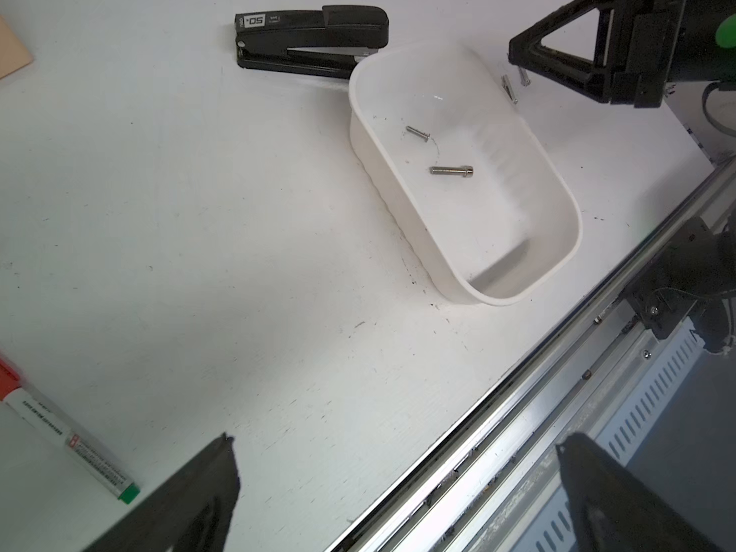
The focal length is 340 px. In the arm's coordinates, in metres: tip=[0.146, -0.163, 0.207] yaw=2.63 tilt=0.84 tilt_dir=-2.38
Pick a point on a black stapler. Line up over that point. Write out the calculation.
Black stapler: pixel (313, 43)
Spot straight below the gripper: (328, 404)
Error right in the picture ≈ -0.039 m
Error up in the picture ≈ 0.313 m
Picture right, in the arm's axes = (cos(yaw), sin(yaw)) = (cos(2.63), sin(2.63)) = (-0.872, 0.490)
Picture up, in the arm's axes = (-sin(yaw), cos(yaw)) = (-0.490, -0.872)
Move = error right * picture right + error up * picture up = -0.039 * (-0.872, 0.490) + 0.313 * (-0.490, -0.872) = (-0.119, -0.292) m
New position = tip + move = (0.146, -0.163) + (-0.119, -0.292) = (0.027, -0.455) m
Length of the move = sqrt((-0.119)^2 + (-0.292)^2) = 0.315 m
Lined up already (within 0.02 m)? 0.315 >= 0.02, so no
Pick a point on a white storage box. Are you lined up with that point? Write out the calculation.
White storage box: pixel (493, 226)
Spot straight below the gripper: (328, 404)
Error right in the picture ≈ 0.167 m
Error up in the picture ≈ 0.170 m
Picture right, in the arm's axes = (cos(yaw), sin(yaw)) = (cos(2.63), sin(2.63)) = (-0.872, 0.490)
Picture up, in the arm's axes = (-sin(yaw), cos(yaw)) = (-0.490, -0.872)
Move = error right * picture right + error up * picture up = 0.167 * (-0.872, 0.490) + 0.170 * (-0.490, -0.872) = (-0.229, -0.066) m
New position = tip + move = (0.146, -0.163) + (-0.229, -0.066) = (-0.083, -0.229) m
Length of the move = sqrt((-0.229)^2 + (-0.066)^2) = 0.238 m
Lined up (within 0.02 m)? 0.238 >= 0.02, so no
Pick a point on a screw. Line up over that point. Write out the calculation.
Screw: pixel (466, 172)
Spot straight below the gripper: (328, 404)
Error right in the picture ≈ 0.135 m
Error up in the picture ≈ 0.225 m
Picture right, in the arm's axes = (cos(yaw), sin(yaw)) = (cos(2.63), sin(2.63)) = (-0.872, 0.490)
Picture up, in the arm's axes = (-sin(yaw), cos(yaw)) = (-0.490, -0.872)
Move = error right * picture right + error up * picture up = 0.135 * (-0.872, 0.490) + 0.225 * (-0.490, -0.872) = (-0.228, -0.130) m
New position = tip + move = (0.146, -0.163) + (-0.228, -0.130) = (-0.082, -0.293) m
Length of the move = sqrt((-0.228)^2 + (-0.130)^2) = 0.262 m
Lined up already (within 0.02 m)? 0.262 >= 0.02, so no
